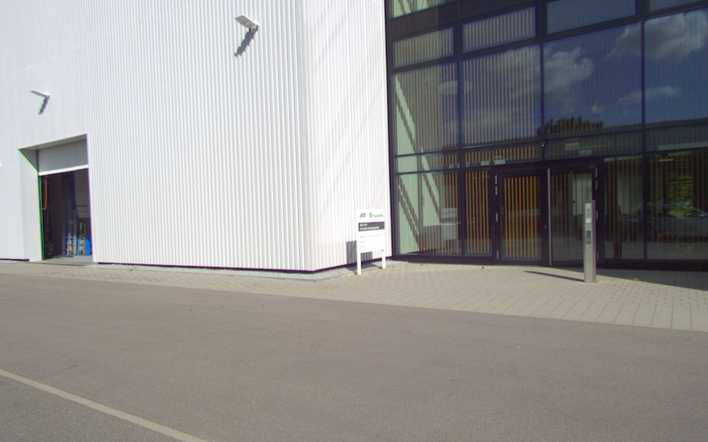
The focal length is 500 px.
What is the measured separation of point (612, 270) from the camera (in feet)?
37.0

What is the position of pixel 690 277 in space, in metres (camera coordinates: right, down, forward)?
(6.33, 1.05, 9.66)

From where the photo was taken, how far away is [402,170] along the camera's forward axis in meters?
15.1

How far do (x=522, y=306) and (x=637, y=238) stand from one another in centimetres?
558

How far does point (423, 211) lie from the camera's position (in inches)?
552

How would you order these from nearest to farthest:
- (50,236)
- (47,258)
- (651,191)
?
(651,191) < (47,258) < (50,236)

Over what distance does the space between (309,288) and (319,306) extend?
206cm

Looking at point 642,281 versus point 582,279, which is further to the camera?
point 582,279

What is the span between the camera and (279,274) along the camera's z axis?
11970 millimetres

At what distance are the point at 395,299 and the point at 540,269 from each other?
5.09 metres

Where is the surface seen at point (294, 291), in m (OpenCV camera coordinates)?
(-1.15, 1.33, 9.59)

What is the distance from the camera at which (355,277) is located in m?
11.3

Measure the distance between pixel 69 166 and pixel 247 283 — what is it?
464 inches

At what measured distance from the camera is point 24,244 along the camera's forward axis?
19265 mm

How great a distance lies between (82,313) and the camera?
8334 millimetres

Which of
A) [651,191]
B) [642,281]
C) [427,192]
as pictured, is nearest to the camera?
[642,281]

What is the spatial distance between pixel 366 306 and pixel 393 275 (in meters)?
3.75

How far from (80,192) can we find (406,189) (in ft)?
53.2

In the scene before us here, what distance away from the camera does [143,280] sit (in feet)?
40.6

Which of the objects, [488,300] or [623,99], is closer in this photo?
[488,300]

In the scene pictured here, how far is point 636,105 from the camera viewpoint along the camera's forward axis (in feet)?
37.3

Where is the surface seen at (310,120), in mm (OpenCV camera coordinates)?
(-1009, -2257, 11534)
